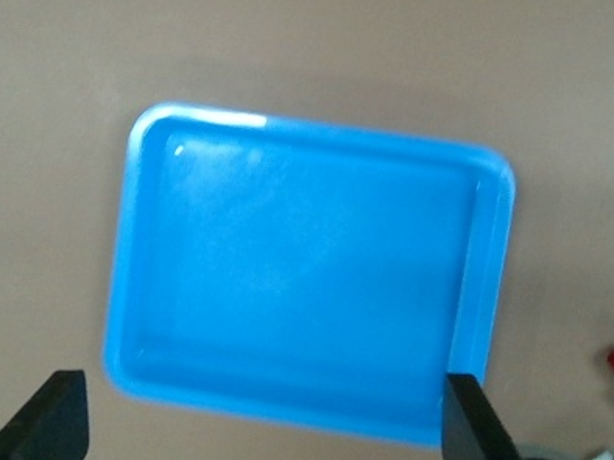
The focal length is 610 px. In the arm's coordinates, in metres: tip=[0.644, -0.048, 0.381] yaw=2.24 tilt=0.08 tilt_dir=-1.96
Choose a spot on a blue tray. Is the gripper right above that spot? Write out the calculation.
Blue tray: pixel (314, 265)
Where the gripper would land: (309, 238)
Error right in the picture ≈ 0.004 m
Error up in the picture ≈ -0.026 m
Picture right, in the arm's axes = (cos(yaw), sin(yaw)) = (cos(2.24), sin(2.24)) = (-0.620, 0.784)
Picture up, in the arm's axes = (-sin(yaw), cos(yaw)) = (-0.784, -0.620)
Move = error right * picture right + error up * picture up = 0.004 * (-0.620, 0.784) + (-0.026) * (-0.784, -0.620) = (0.018, 0.019) m
Goal = tip + move = (0.644, -0.048) + (0.018, 0.019) = (0.662, -0.029) m
Length of the move = sqrt(0.018^2 + 0.019^2) = 0.026 m
Lined up (within 0.02 m)? 0.026 >= 0.02, so no
